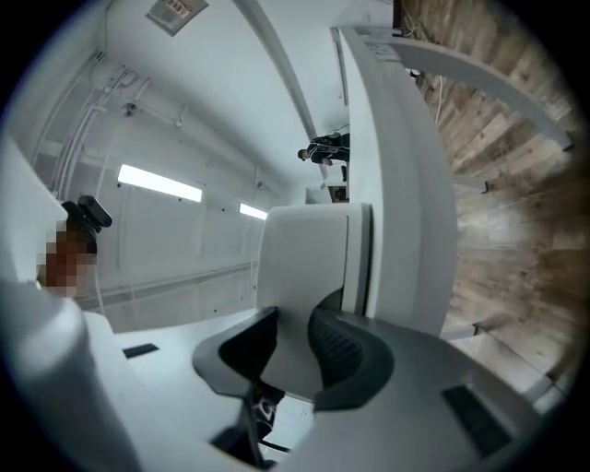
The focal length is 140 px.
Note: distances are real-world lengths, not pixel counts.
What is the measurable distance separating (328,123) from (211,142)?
86.56 inches

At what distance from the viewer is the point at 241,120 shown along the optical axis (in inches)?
75.51

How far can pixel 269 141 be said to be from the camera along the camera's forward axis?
2.543m

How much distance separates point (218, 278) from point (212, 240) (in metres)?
0.921

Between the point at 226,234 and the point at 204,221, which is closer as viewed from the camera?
the point at 204,221

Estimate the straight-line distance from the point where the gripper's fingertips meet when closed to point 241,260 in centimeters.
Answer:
392.5

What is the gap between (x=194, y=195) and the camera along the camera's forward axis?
5.740 feet

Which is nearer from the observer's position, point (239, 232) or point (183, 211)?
point (183, 211)

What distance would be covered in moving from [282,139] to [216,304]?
4100 mm

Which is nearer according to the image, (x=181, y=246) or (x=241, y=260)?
(x=181, y=246)

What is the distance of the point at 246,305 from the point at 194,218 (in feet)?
10.228

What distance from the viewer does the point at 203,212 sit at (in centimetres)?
248.8

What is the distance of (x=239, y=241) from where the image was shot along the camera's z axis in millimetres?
3572

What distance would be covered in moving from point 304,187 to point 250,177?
6.252 ft

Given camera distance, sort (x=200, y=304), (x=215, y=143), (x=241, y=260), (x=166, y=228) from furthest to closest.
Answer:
1. (x=241, y=260)
2. (x=200, y=304)
3. (x=215, y=143)
4. (x=166, y=228)

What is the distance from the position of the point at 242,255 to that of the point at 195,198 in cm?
224.2

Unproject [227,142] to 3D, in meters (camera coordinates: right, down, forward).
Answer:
(-1.471, -2.069, 2.438)

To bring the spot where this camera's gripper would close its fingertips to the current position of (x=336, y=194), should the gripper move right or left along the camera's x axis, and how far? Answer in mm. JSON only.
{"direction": "right", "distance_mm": 1406}

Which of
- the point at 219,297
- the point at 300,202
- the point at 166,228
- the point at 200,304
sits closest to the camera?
the point at 166,228

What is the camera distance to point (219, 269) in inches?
115.66

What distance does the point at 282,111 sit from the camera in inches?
69.56

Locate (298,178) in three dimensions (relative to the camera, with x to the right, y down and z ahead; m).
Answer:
(0.056, -1.953, 4.233)

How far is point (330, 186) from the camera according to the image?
15.039 feet

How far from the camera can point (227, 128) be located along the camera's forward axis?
2.078 metres

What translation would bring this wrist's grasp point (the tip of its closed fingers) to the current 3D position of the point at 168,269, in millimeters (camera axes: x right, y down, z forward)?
(-2235, 472, 1800)

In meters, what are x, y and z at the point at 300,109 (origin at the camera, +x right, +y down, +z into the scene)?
(0.058, -2.099, 1.763)

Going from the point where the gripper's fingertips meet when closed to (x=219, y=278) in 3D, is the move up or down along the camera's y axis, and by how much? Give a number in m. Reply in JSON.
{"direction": "down", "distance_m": 0.879}
